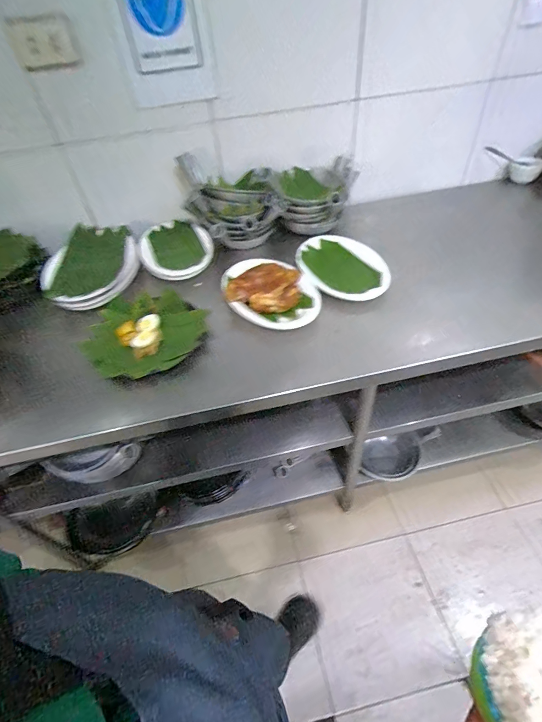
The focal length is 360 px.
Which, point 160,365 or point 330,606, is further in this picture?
point 330,606

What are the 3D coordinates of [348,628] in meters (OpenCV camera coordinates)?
(0.253, 0.877, 1.186)

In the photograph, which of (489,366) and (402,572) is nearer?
(489,366)

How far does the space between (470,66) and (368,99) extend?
329 mm

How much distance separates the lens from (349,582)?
1.270 m

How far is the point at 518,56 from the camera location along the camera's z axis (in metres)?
1.084

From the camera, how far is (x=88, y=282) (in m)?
1.109

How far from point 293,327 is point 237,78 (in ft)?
2.313

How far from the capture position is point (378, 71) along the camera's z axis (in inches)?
40.47

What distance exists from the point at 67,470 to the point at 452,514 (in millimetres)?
1360

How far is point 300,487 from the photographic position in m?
1.281

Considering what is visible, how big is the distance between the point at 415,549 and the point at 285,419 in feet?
2.622

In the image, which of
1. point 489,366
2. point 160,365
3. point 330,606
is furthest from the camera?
point 330,606

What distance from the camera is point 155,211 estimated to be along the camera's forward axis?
4.600 feet

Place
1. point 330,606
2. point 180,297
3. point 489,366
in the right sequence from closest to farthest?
point 180,297
point 489,366
point 330,606

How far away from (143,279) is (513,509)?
159.7cm

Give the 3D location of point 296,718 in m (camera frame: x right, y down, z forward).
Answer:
(0.075, 1.044, 1.056)

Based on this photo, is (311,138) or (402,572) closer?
(311,138)

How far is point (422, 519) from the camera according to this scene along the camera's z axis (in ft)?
4.636

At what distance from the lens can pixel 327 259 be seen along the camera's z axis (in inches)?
41.58

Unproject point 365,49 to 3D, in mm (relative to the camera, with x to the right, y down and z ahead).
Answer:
(257, -846, 981)

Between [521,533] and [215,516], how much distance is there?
1146 mm

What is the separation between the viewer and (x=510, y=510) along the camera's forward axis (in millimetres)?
1420
